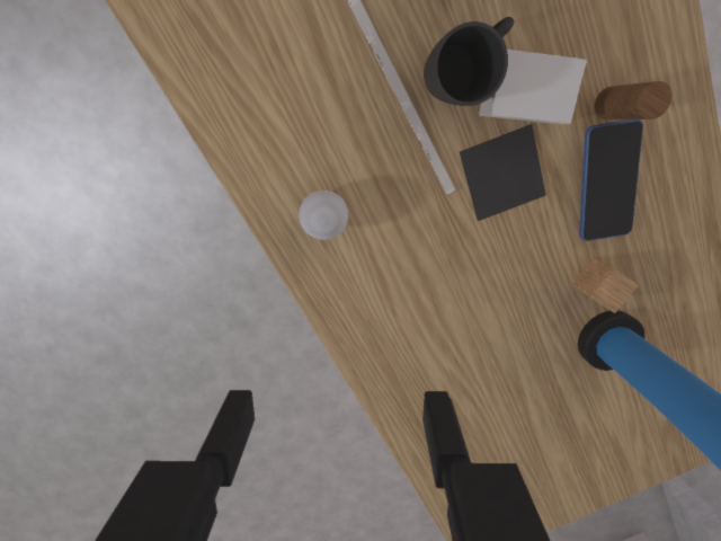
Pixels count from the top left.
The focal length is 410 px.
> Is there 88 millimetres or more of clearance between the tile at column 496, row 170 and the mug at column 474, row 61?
No
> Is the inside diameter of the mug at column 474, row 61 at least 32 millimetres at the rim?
Yes
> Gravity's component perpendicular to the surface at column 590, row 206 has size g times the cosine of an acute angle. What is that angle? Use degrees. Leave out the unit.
1
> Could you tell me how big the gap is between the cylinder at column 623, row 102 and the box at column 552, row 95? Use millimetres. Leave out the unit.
45
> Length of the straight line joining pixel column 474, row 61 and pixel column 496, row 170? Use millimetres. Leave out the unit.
125
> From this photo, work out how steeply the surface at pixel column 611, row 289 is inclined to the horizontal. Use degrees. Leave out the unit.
0
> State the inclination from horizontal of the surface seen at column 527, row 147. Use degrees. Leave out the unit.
0
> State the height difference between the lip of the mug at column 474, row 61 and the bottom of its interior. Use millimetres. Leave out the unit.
68
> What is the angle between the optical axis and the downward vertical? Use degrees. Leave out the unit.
21
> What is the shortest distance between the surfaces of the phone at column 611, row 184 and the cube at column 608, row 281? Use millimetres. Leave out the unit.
27
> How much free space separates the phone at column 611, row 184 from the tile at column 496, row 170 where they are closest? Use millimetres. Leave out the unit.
47
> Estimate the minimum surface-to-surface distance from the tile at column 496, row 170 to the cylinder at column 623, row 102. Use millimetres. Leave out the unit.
77
